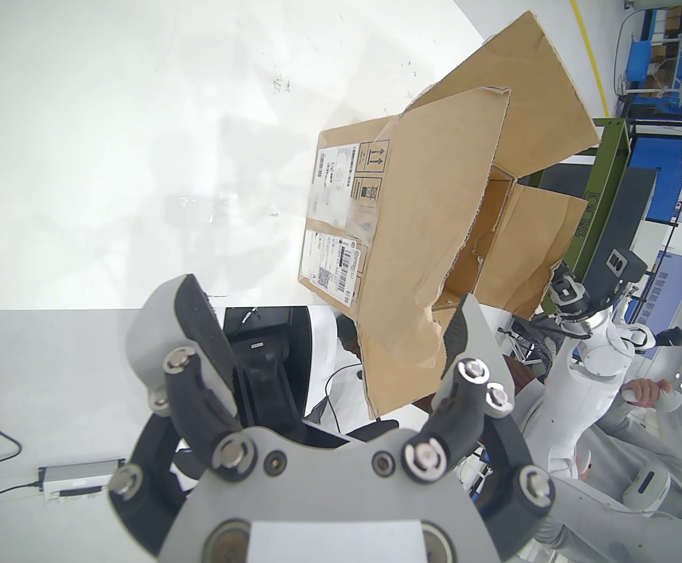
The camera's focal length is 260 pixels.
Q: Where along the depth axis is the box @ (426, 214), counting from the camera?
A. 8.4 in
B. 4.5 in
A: A
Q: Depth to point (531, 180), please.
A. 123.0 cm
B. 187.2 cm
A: A
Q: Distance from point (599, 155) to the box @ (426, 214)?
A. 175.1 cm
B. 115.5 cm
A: B
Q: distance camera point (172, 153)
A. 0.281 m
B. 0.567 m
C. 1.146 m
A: A
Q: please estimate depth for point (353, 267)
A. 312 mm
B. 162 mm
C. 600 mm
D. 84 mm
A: A
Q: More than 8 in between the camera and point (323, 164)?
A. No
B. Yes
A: B
